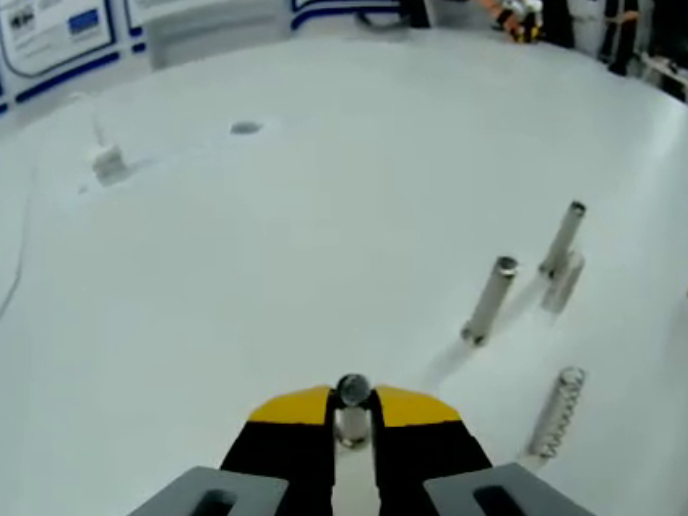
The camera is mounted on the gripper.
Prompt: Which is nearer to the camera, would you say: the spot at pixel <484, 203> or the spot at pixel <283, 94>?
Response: The spot at pixel <484, 203>

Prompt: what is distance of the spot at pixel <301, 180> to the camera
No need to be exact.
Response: 294 mm

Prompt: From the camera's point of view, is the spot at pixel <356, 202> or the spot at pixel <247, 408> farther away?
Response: The spot at pixel <356, 202>

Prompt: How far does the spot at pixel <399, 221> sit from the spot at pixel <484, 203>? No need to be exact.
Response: 79 mm

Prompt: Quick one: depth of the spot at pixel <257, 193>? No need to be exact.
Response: 281 mm

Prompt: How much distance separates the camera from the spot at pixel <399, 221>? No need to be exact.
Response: 253 mm

